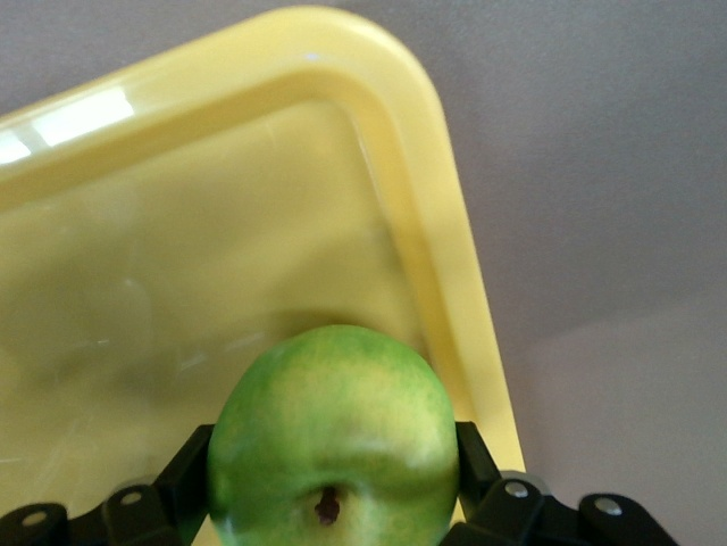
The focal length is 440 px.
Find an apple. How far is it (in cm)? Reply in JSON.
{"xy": [334, 438], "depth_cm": 11.7}
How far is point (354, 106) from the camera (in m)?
0.131
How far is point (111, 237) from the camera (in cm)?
15.5
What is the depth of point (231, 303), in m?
0.170
